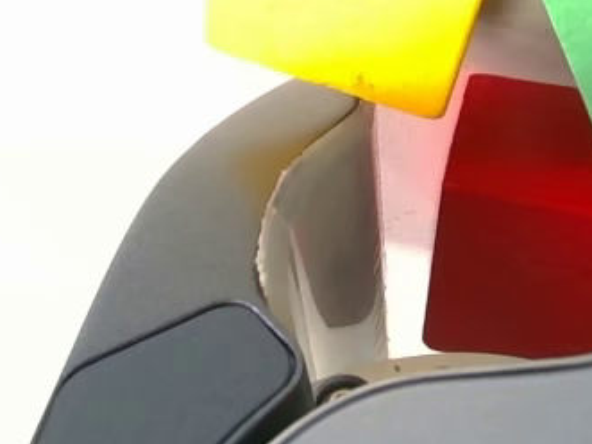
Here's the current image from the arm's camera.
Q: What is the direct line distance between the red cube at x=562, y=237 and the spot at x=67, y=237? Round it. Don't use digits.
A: sixteen centimetres
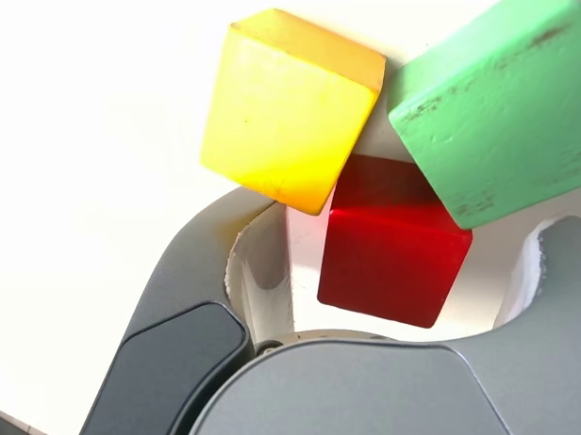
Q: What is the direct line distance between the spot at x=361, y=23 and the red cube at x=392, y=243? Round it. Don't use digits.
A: seven centimetres
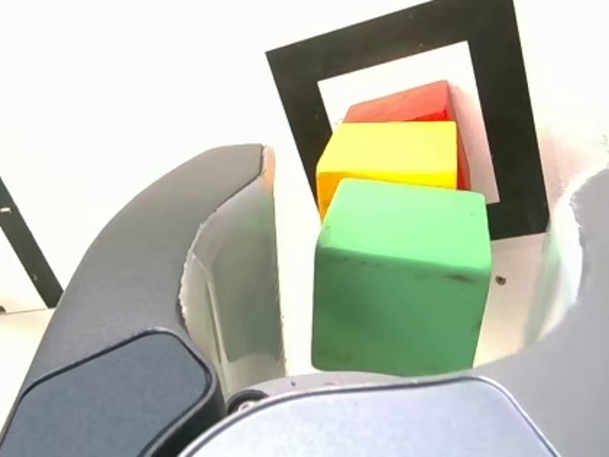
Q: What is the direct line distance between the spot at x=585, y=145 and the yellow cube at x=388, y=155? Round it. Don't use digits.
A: ten centimetres
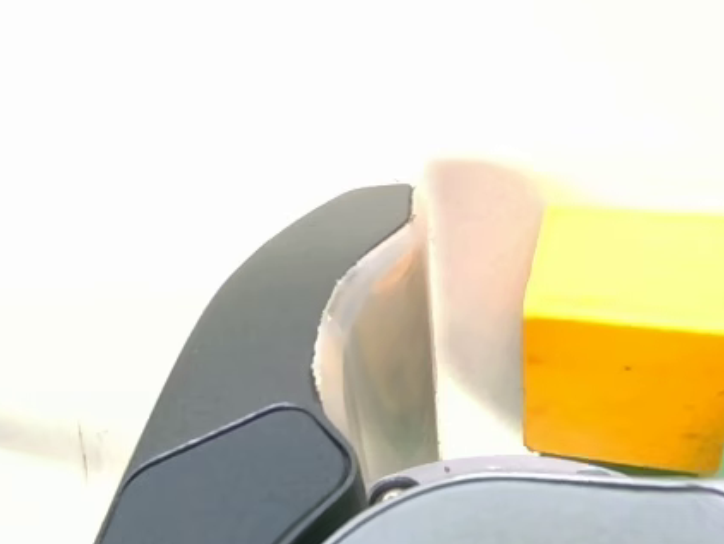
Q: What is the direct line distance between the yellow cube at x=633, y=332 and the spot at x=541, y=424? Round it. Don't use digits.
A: three centimetres
